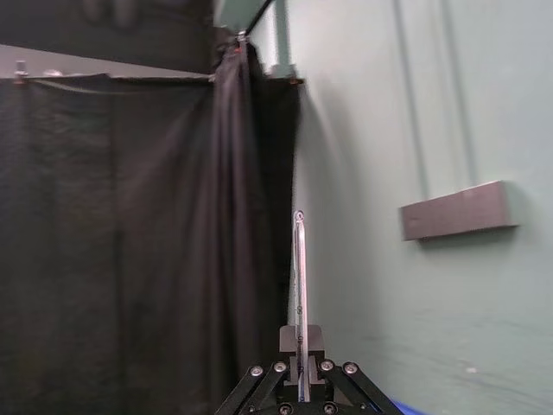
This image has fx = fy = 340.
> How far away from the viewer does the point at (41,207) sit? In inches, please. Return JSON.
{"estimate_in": 44.6}
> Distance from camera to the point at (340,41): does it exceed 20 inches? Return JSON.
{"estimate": true}
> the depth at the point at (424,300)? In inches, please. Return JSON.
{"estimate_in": 32.9}
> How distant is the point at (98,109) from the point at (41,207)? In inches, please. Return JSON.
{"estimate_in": 15.6}
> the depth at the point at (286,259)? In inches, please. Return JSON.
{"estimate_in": 50.5}
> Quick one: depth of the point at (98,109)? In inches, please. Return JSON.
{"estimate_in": 48.1}
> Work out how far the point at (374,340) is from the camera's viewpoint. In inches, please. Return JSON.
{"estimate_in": 39.5}
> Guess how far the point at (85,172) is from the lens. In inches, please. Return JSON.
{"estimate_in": 46.4}
